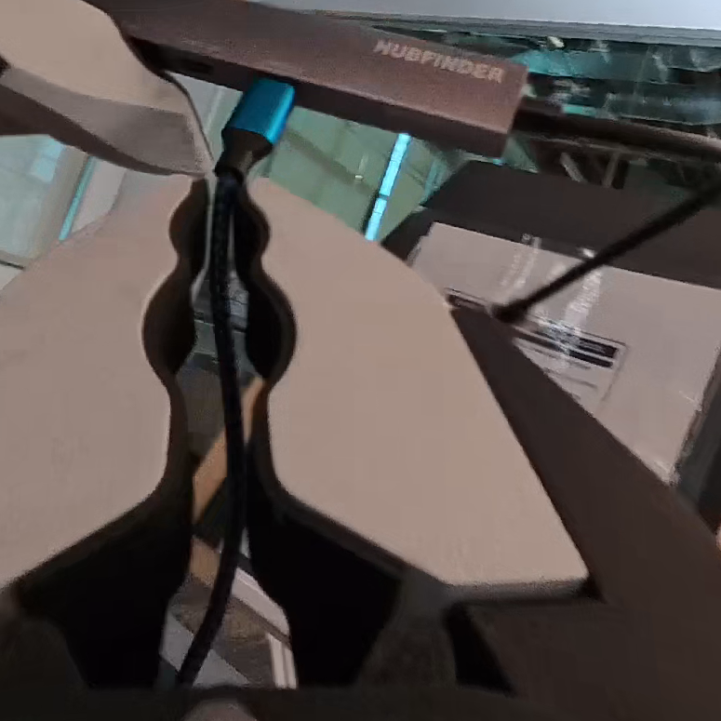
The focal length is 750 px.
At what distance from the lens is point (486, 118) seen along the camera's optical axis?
13.4 centimetres

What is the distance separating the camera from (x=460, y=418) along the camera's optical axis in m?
0.086

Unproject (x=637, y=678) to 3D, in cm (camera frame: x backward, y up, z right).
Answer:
(-6.8, -2.3, 2.0)

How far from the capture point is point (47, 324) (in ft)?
0.289

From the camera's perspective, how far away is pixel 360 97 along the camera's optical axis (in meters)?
0.137

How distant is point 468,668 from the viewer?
0.224 ft

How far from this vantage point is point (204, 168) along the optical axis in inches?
6.33

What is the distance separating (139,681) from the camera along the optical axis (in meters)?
0.525

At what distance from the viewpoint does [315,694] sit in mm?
58
